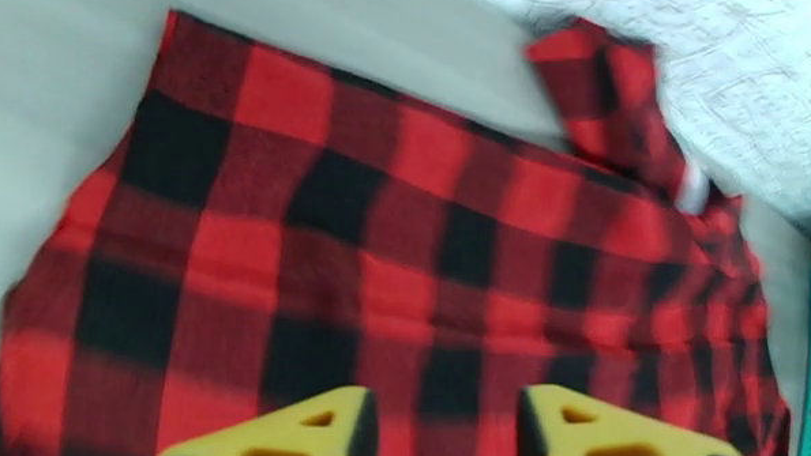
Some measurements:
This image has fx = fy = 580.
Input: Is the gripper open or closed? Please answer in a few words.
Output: It is open
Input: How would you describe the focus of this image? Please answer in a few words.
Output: Somewhat blurry
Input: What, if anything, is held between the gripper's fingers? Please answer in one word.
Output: Nothing
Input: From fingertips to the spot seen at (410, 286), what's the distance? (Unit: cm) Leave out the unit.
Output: 17.6
